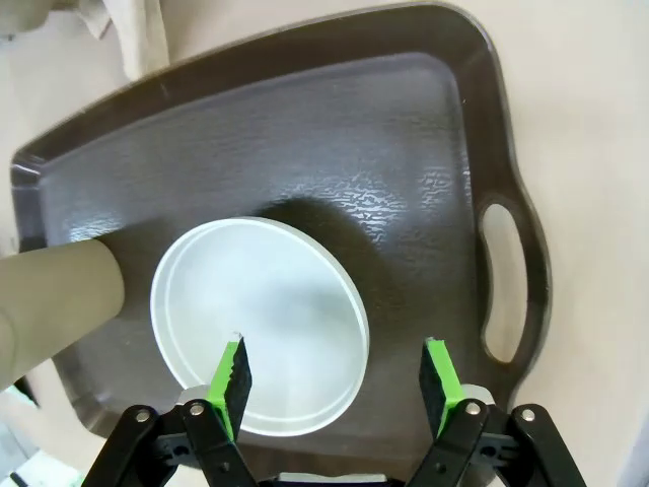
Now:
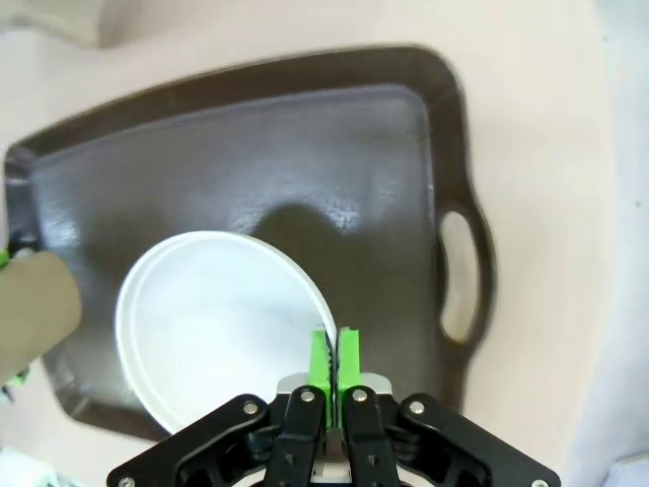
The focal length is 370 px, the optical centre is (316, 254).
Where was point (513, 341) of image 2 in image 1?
[566, 356]
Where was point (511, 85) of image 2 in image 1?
[555, 48]
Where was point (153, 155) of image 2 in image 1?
[153, 153]
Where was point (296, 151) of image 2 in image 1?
[306, 138]
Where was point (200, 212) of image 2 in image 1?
[204, 213]
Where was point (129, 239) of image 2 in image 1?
[135, 245]
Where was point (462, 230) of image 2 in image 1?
[508, 226]
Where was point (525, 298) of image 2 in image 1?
[581, 306]
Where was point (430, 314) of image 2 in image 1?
[470, 326]
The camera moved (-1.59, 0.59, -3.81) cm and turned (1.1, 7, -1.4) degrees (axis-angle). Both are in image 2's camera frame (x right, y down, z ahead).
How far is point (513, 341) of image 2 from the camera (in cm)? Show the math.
In image 1: (566, 356)
Lens distortion: too large to triangulate
Estimated depth: about 23.6 cm
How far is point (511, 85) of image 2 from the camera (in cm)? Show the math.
In image 1: (555, 48)
Lens distortion: too large to triangulate
Estimated depth: about 19.9 cm
